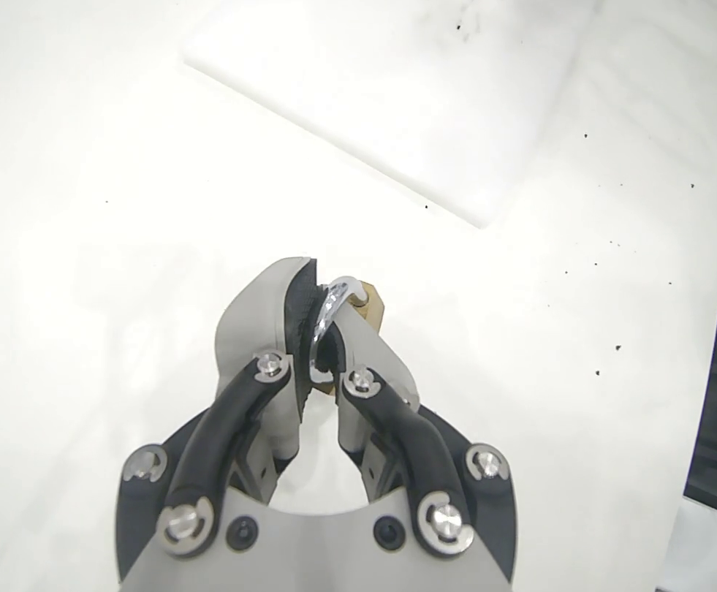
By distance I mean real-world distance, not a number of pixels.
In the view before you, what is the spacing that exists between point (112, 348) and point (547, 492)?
0.233 m

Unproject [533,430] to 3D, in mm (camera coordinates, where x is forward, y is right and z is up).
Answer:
(192, 93, -71)

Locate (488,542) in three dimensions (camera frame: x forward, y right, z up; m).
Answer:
(0.064, 0.024, -0.045)

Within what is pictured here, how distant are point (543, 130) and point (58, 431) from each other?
1.024 feet

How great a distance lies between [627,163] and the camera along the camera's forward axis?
23.2 centimetres

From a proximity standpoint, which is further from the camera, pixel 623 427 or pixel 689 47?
pixel 689 47

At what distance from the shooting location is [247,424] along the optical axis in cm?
7.7

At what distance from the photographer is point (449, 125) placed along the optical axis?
207 millimetres

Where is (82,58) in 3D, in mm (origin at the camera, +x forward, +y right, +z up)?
(173, -155, 134)

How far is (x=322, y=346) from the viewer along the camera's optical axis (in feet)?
0.362

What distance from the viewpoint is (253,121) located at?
185 millimetres

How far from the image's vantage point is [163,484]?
2.57 inches

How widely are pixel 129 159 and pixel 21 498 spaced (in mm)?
171

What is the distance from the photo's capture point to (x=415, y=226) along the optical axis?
0.638 feet

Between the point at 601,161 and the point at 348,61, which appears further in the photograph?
the point at 601,161

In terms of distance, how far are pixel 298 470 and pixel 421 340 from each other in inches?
3.49

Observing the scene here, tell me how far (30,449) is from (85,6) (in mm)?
246

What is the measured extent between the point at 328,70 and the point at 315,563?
0.225 meters

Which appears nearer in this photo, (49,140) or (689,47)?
(49,140)

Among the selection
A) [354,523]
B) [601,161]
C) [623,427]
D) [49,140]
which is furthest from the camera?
[601,161]

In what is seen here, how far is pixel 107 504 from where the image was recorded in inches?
5.74

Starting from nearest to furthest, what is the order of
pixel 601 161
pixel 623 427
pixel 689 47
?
pixel 623 427
pixel 601 161
pixel 689 47

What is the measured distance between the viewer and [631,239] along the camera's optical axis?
0.224 meters
